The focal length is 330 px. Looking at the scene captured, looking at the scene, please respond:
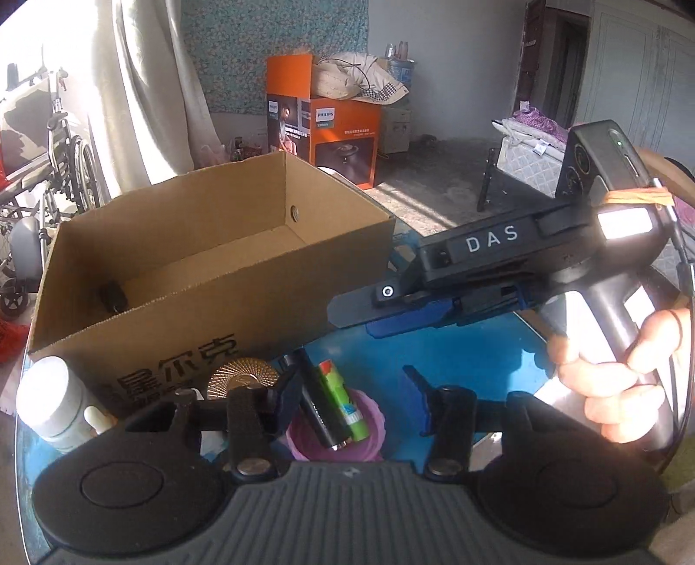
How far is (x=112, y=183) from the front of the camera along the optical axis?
1.00 meters

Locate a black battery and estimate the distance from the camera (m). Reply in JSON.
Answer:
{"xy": [319, 406], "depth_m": 0.225}

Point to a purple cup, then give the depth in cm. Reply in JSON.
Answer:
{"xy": [373, 428], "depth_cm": 22.7}

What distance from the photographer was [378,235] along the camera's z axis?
0.921 feet

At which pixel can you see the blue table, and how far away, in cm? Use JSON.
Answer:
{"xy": [478, 360], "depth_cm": 30.3}

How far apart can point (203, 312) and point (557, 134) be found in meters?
1.63

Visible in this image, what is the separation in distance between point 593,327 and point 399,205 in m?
1.56

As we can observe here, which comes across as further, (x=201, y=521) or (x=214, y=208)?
(x=214, y=208)

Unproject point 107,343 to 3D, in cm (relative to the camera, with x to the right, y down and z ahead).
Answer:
(-16.9, 3.3, 17.9)

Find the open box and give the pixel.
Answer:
[208,277]

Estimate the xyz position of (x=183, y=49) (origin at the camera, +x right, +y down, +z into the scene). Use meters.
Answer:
(-0.644, -0.957, 0.861)

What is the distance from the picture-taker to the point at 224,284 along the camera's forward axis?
8.38 inches

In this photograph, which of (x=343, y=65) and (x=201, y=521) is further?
(x=343, y=65)

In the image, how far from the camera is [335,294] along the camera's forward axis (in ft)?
0.97

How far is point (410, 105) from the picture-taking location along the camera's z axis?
214.6 centimetres

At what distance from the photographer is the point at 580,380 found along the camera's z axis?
0.441 ft

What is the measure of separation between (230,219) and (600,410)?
447 mm

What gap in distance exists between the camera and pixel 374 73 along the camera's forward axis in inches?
52.04

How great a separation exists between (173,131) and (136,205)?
1.05 metres

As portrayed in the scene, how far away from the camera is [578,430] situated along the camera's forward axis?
0.06 meters

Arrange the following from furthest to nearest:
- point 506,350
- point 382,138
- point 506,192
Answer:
point 382,138, point 506,192, point 506,350
